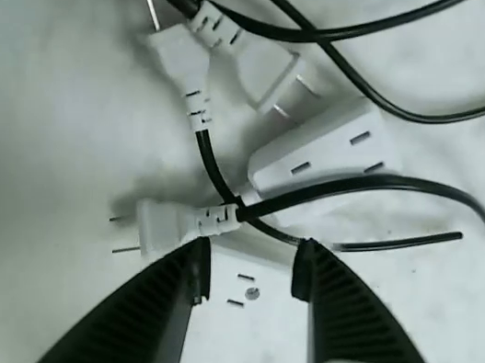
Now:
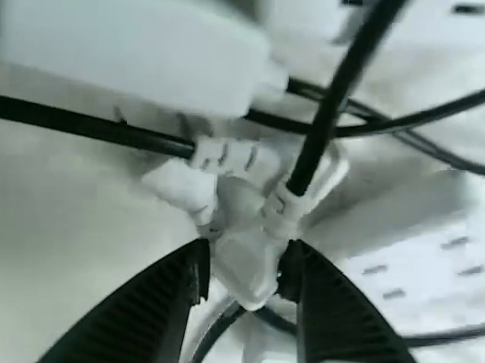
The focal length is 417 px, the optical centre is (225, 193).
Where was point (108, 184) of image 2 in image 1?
[104, 72]
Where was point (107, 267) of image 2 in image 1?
[81, 161]
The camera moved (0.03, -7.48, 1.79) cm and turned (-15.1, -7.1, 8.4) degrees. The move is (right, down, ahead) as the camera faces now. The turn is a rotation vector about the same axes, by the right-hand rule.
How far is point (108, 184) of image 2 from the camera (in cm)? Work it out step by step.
Same point in image 1: (104, 72)
Lens distortion: small
Without the rotation = (104, 72) rotated by (15.1, 7.1, -8.4) degrees = (122, -36)
Parallax in y = -36 - 184 = -220 px
Pixels from centre = -36 - 193 = -229 px
Depth = (focal length * move down - pixels from centre * move ahead) / parallax = (417 * (-7.48) - (-229) * 1.79) / (-220) = (-3119.16 - (-409.91)) / (-220) = -2709.25 / (-220) = 12.3 cm
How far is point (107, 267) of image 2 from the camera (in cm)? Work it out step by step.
Same point in image 1: (81, 161)
Lens distortion: small
Without the rotation = (81, 161) rotated by (15.1, 7.1, -8.4) degrees = (120, 68)
Parallax in y = 68 - 267 = -199 px
Pixels from centre = 68 - 193 = -125 px
Depth = (focal length * move down - pixels from centre * move ahead) / parallax = (417 * (-7.48) - (-125) * 1.79) / (-199) = (-3119.16 - (-223.75)) / (-199) = -2895.41 / (-199) = 14.5 cm
